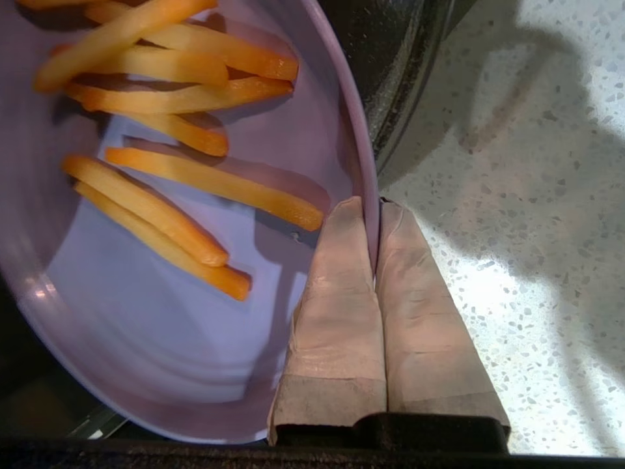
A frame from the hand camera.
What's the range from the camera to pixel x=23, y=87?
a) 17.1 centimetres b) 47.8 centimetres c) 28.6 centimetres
a) 17.1 centimetres
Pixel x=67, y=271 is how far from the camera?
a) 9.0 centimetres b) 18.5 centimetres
b) 18.5 centimetres
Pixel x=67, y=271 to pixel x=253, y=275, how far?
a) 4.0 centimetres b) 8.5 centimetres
b) 8.5 centimetres
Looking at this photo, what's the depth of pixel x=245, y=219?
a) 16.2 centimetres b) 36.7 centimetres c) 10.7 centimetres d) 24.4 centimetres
a) 16.2 centimetres
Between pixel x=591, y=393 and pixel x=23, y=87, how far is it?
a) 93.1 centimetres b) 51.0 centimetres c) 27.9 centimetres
c) 27.9 centimetres
